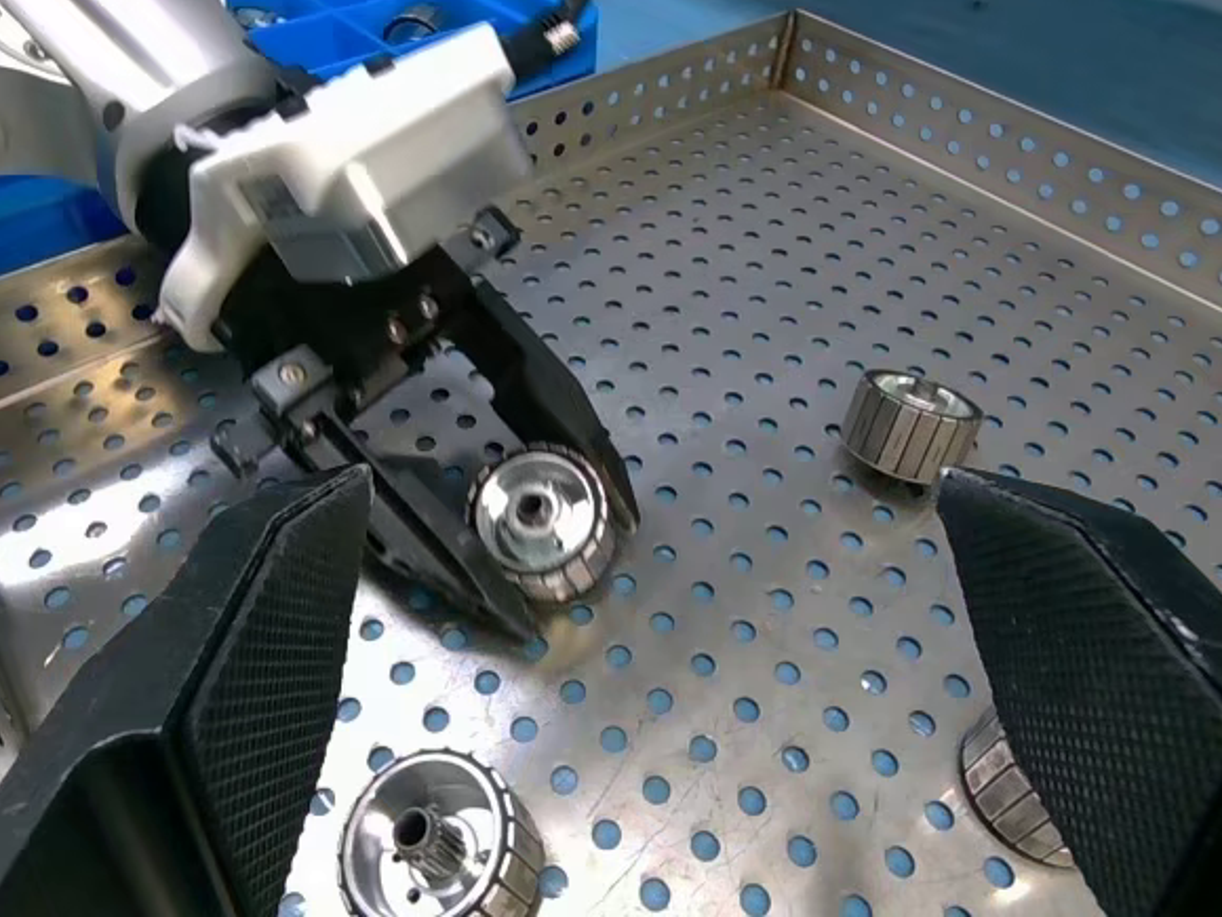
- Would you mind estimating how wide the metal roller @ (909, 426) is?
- Roughly 3.5 cm
